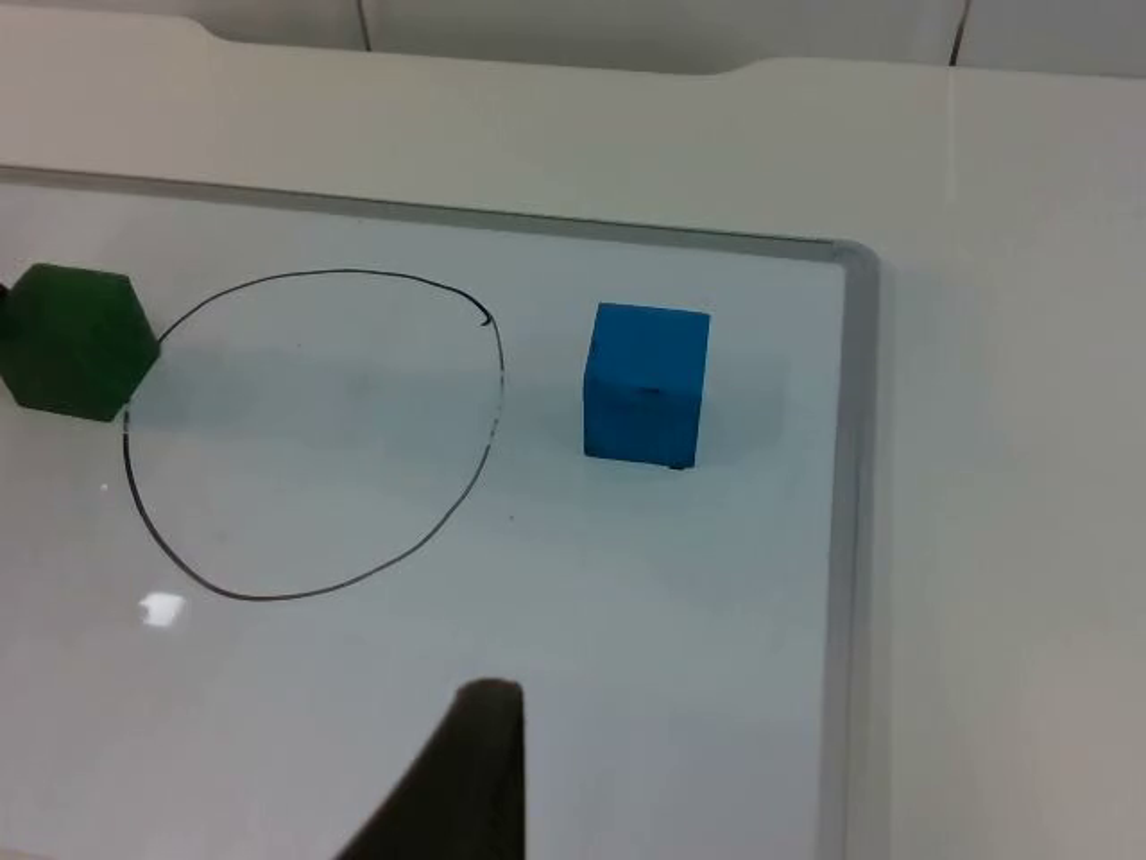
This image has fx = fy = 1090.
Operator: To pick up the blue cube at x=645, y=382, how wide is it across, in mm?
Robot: About 48 mm.
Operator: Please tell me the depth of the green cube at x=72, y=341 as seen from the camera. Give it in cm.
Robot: Roughly 47.9 cm from the viewpoint.
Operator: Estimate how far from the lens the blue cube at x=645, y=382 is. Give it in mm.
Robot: Somewhere near 439 mm.
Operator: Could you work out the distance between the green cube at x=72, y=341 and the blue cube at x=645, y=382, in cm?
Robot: Around 25.1 cm, point to point.
